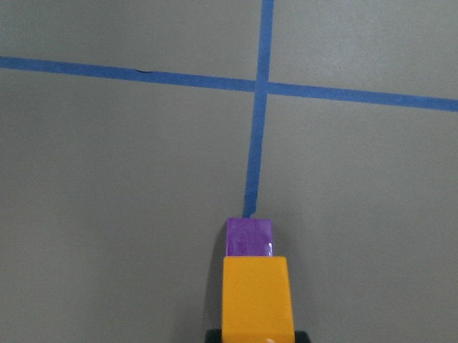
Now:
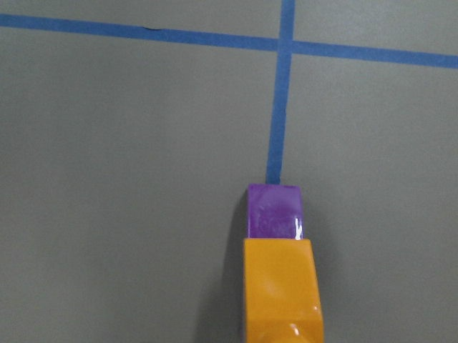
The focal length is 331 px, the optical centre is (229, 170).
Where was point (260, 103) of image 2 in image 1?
[239, 138]
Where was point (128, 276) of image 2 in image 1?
[121, 293]
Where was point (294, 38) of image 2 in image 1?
[269, 80]
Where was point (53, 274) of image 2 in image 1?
[54, 292]
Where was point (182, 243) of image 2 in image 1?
[169, 263]
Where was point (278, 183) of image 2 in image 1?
[254, 210]
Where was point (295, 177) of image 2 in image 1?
[270, 204]
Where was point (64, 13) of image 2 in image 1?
[66, 56]
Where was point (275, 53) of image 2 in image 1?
[253, 93]
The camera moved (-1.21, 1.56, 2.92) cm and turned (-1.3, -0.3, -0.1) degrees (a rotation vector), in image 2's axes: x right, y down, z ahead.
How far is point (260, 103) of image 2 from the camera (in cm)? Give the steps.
Same point in image 1: (239, 138)
Lens distortion: small
Corrected for the turn = (239, 138) rotated by (1.3, 0.3, 0.1) degrees = (241, 130)
Disparity in y = 130 - 103 = 27 px
Pixels from centre = 130 - 170 = -40 px
Depth = (focal length * move down - pixels from centre * move ahead) / disparity = (331 * 1.56 - (-40) * 2.92) / 27 = (516.36 - (-116.8)) / 27 = 633.16 / 27 = 23.5 cm
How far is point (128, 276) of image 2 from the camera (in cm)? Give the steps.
Same point in image 1: (121, 293)
Lens distortion: small
Corrected for the turn = (121, 293) rotated by (1.3, 0.3, 0.1) degrees = (124, 284)
Disparity in y = 284 - 276 = 8 px, too small to triangulate
Estimated depth ≈ 20.9 cm
